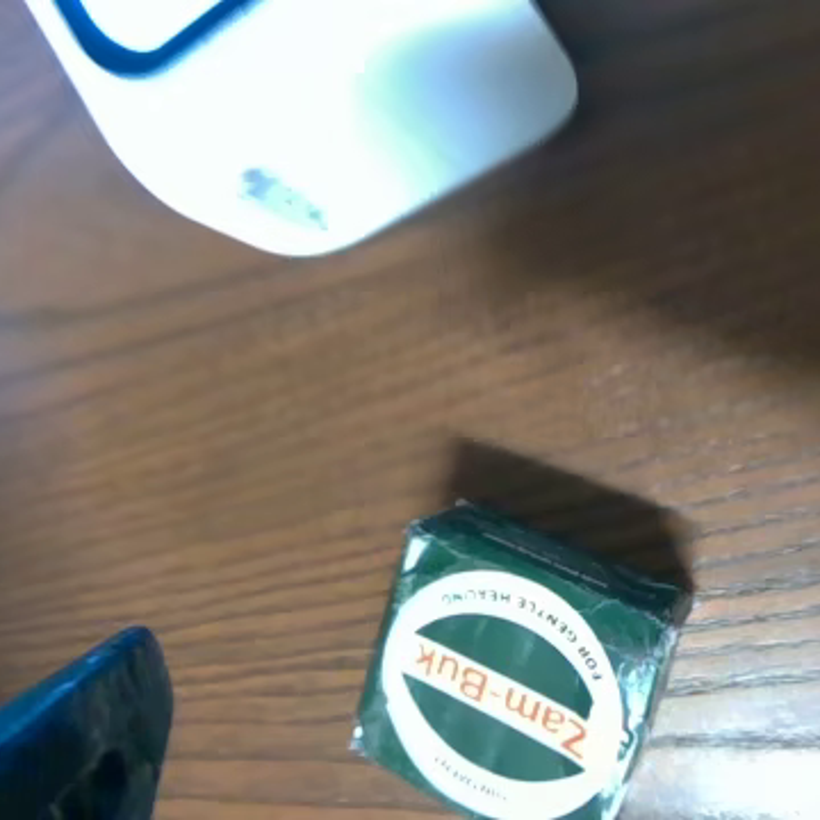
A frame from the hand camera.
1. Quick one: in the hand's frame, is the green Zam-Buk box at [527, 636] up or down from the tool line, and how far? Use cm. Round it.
4 down
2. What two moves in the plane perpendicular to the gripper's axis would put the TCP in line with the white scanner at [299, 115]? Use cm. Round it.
4 to the left, then 6 up
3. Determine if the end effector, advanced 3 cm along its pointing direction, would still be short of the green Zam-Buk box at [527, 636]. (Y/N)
Y
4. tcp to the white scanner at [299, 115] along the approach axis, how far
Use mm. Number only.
80
